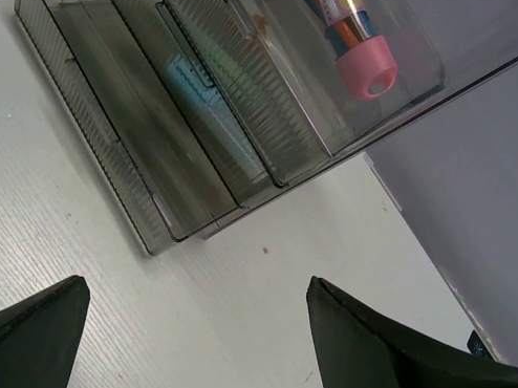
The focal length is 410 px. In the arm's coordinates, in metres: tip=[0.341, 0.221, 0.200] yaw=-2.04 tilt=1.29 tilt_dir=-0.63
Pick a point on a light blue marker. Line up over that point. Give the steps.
Light blue marker: at (198, 95)
Where the gripper would land: (84, 342)
Gap right in the image ≈ 0.046 m
Gap up in the image ≈ 0.177 m
Image right, in the arm's axes = (cos(yaw), sin(yaw)) = (cos(-2.04), sin(-2.04)) = (-0.452, -0.892)
Image up, in the arm's axes = (-sin(yaw), cos(yaw)) = (0.892, -0.452)
Move = gap right · image right + gap up · image up = 0.046 · (-0.452, -0.892) + 0.177 · (0.892, -0.452) = (0.137, -0.121) m
Target = tip + move = (0.341, 0.221) + (0.137, -0.121) = (0.478, 0.100) m
Length of the move = √(0.137² + (-0.121)²) = 0.183 m
Lined up already (within 0.02 m)? 0.183 ≥ 0.02, so no
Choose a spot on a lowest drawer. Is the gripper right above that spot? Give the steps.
Lowest drawer: at (105, 142)
Where the gripper would land: (84, 342)
Gap right in the image ≈ -0.009 m, after correcting for the viewing angle (in raw pixels, the point is right of the landing spot)
Gap up in the image ≈ 0.144 m
Image right, in the arm's axes = (cos(yaw), sin(yaw)) = (cos(-2.04), sin(-2.04)) = (-0.452, -0.892)
Image up, in the arm's axes = (-sin(yaw), cos(yaw)) = (0.892, -0.452)
Move = gap right · image right + gap up · image up = -0.009 · (-0.452, -0.892) + 0.144 · (0.892, -0.452) = (0.133, -0.057) m
Target = tip + move = (0.341, 0.221) + (0.133, -0.057) = (0.474, 0.164) m
Length of the move = √(0.133² + (-0.057)²) = 0.145 m
Lined up (within 0.02 m)? 0.145 ≥ 0.02, so no
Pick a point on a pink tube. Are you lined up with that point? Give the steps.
Pink tube: at (363, 60)
Where the gripper would land: (84, 342)
Gap right in the image ≈ 0.158 m
Gap up in the image ≈ 0.211 m
Image right, in the arm's axes = (cos(yaw), sin(yaw)) = (cos(-2.04), sin(-2.04)) = (-0.452, -0.892)
Image up, in the arm's axes = (-sin(yaw), cos(yaw)) = (0.892, -0.452)
Move = gap right · image right + gap up · image up = 0.158 · (-0.452, -0.892) + 0.211 · (0.892, -0.452) = (0.117, -0.236) m
Target = tip + move = (0.341, 0.221) + (0.117, -0.236) = (0.458, -0.015) m
Length of the move = √(0.117² + (-0.236)²) = 0.263 m
Lined up (within 0.02 m)? 0.263 ≥ 0.02, so no
